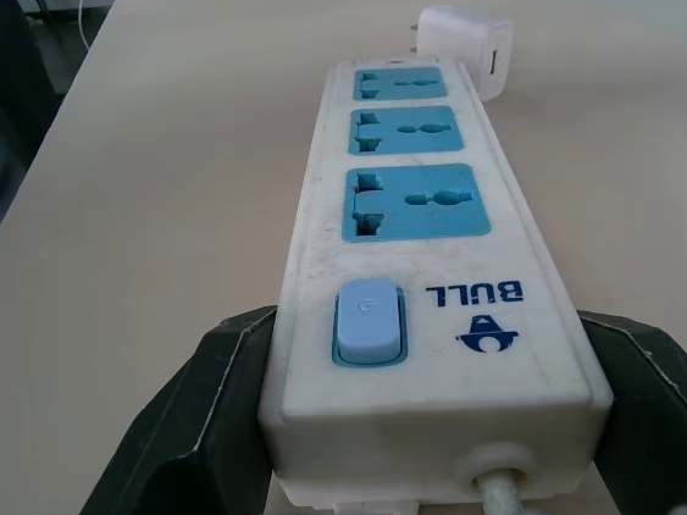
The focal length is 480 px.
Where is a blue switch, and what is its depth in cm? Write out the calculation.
Position in the image: (367, 322)
Edge pixels: (334, 322), (404, 322)
Span in the image = 404 - 334 = 70 px
Actual span ≈ 1.1 cm
Distance from the camera = focal length * actual span / span in the image = 480 * 1.1 / 70 = 7.5 cm
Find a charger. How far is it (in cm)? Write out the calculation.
Position in the image: (464, 39)
Edge pixels: (416, 44), (509, 61)
Span in the image = sqrt((509 - 416)^2 + (61 - 44)^2) = 95 px
Actual span ≈ 4.6 cm
Distance from the camera = focal length * actual span / span in the image = 480 * 4.6 / 95 = 23.2 cm
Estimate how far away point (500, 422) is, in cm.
7.1
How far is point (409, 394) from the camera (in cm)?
7.1
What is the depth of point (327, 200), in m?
0.115
